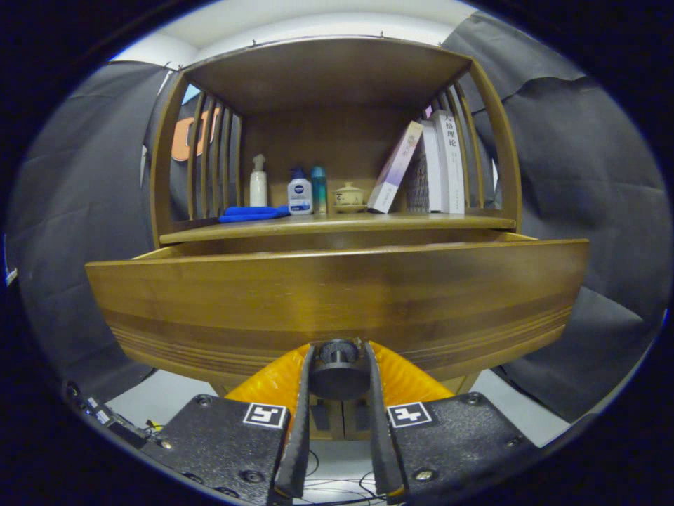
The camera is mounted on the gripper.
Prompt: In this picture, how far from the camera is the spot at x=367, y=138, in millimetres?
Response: The camera is 542 mm from the spot at x=367, y=138.

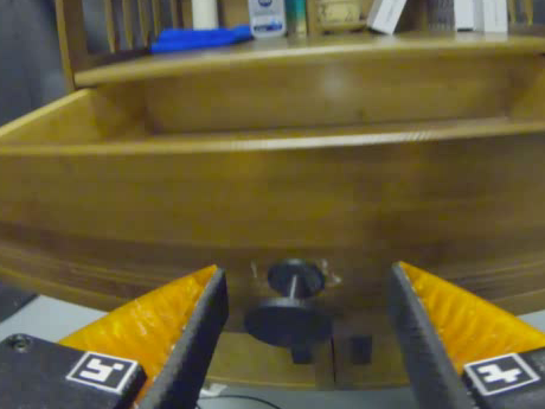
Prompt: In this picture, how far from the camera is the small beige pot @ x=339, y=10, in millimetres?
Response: The camera is 505 mm from the small beige pot @ x=339, y=10.

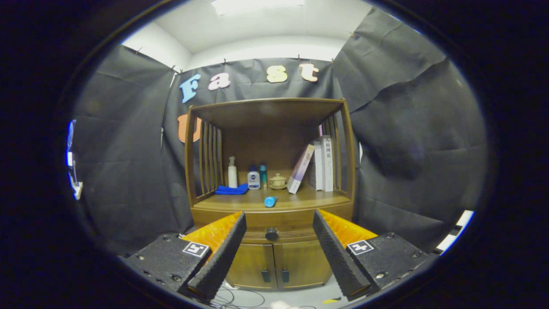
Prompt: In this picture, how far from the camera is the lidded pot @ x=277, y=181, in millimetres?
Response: The camera is 663 mm from the lidded pot @ x=277, y=181.

